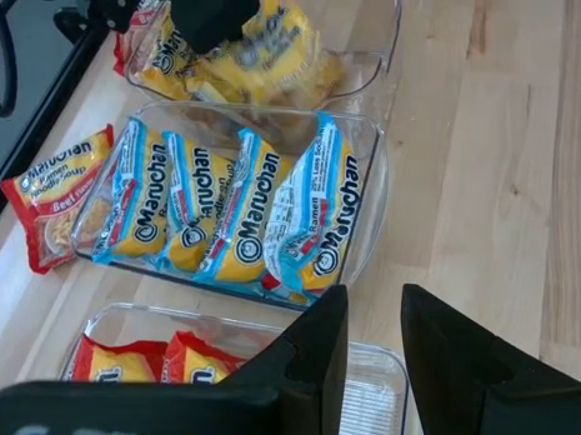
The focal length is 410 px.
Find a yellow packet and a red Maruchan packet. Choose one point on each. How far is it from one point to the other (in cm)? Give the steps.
Yellow packet: at (233, 263), depth ≈ 30.3 cm
Red Maruchan packet: at (126, 363), depth ≈ 28.7 cm
Gap across the image ≈ 10.1 cm
Depth gap = 30.3 − 28.7 = 1.6 cm
Straight-line distance = √(gap across the image² + depth gap²) = √(10.1² + 1.6²) = 10.2 cm
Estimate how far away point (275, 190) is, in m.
0.325
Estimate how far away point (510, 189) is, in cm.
36.9
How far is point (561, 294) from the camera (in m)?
0.324
